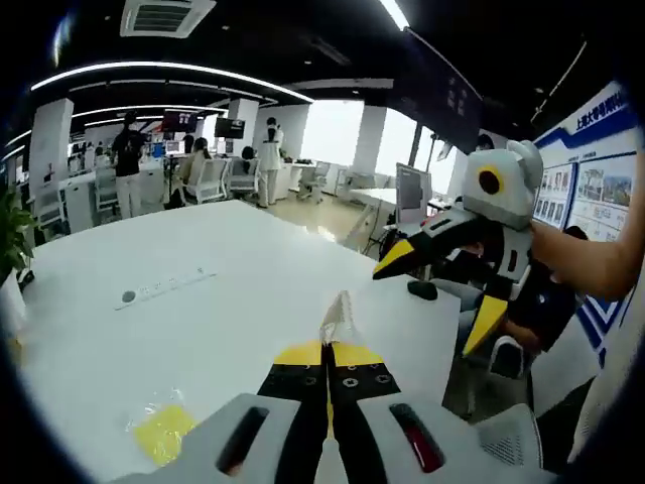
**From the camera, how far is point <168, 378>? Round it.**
8 in

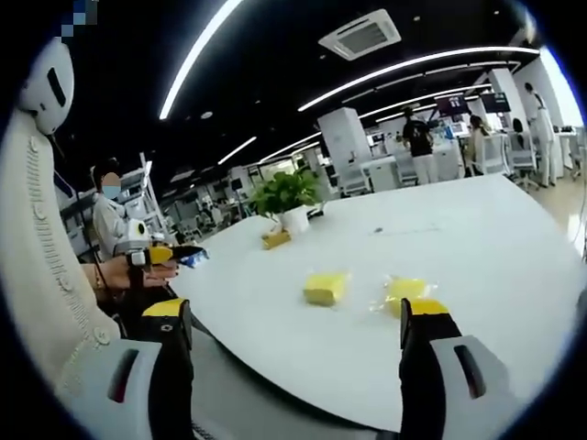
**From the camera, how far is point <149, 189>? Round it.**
72 in

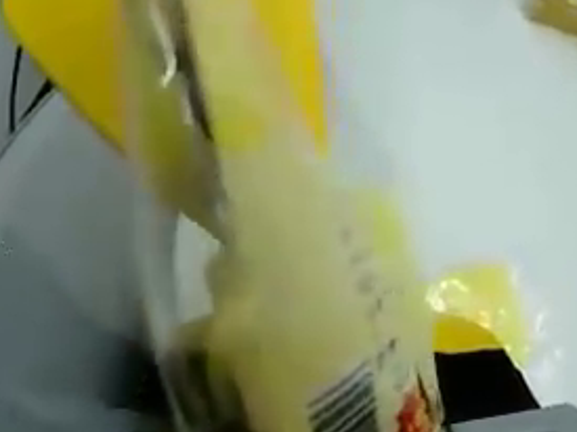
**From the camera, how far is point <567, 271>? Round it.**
14 in

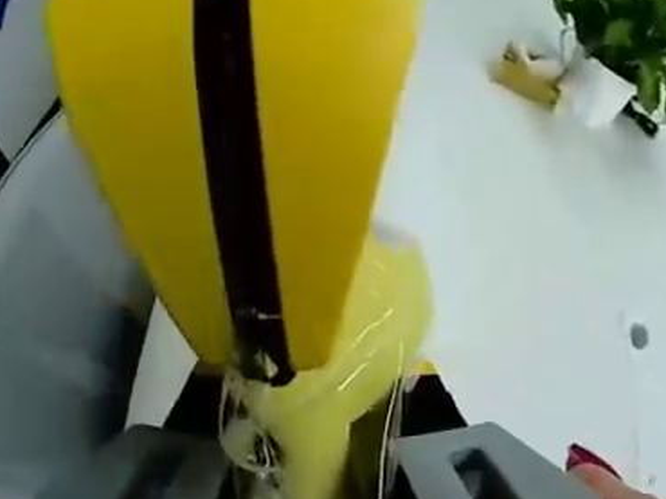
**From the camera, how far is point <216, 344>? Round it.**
3 in

